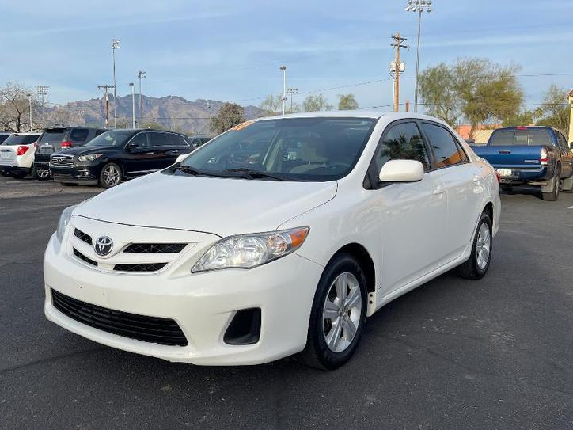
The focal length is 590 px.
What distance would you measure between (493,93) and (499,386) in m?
54.3

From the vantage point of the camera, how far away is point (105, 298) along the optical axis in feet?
10.1

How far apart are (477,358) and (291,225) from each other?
1630 millimetres

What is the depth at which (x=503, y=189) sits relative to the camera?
49.6ft

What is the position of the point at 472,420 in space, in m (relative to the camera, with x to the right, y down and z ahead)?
(0.94, 1.04, 3.02)

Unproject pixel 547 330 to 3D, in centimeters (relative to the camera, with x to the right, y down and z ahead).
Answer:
(191, 85, 440)

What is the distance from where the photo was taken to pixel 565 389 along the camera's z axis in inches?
134

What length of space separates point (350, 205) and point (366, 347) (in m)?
1.03

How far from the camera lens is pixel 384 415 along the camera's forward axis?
3.05 meters

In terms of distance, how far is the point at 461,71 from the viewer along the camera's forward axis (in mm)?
54937

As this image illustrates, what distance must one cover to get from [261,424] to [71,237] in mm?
1560

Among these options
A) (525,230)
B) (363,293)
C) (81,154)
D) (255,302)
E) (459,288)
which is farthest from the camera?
(81,154)

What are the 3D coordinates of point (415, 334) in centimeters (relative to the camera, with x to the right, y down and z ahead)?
(92, 85, 425)

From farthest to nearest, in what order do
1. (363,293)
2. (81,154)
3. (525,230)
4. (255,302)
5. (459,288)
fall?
1. (81,154)
2. (525,230)
3. (459,288)
4. (363,293)
5. (255,302)

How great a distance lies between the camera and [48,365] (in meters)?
3.53

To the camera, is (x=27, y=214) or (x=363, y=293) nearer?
(x=363, y=293)

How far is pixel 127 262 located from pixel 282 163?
157 centimetres

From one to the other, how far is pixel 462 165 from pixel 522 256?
85.6 inches

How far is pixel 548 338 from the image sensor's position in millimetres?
4225

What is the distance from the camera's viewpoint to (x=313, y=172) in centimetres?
398

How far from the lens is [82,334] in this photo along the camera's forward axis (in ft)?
10.7

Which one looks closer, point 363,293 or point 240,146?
point 363,293

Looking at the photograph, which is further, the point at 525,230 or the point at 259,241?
the point at 525,230
